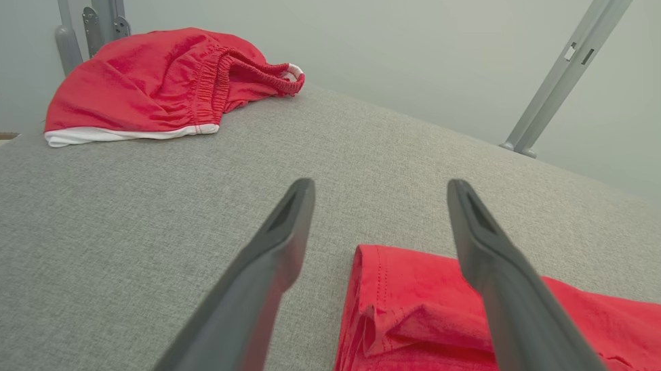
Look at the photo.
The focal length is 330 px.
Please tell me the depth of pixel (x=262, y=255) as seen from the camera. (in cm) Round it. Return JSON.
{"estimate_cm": 8}
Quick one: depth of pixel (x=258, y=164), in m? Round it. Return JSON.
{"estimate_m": 0.31}
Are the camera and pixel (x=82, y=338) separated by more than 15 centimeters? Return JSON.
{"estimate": true}
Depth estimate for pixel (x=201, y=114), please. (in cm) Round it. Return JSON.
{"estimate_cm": 33}
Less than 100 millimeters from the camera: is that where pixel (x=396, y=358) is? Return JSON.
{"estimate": false}
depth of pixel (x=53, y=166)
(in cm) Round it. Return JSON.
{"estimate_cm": 28}
